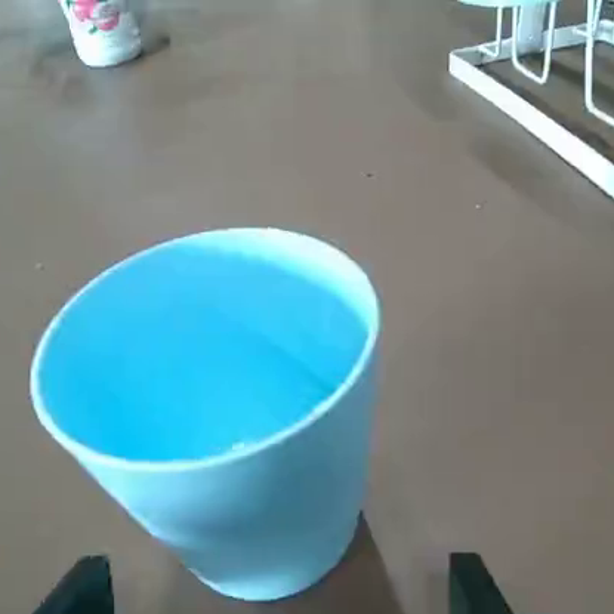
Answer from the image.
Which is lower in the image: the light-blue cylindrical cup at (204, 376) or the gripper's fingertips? the gripper's fingertips
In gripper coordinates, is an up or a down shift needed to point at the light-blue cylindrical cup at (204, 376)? up
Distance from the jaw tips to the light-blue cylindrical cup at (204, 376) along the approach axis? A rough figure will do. approx. 0.02 m
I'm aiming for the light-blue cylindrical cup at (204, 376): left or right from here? left
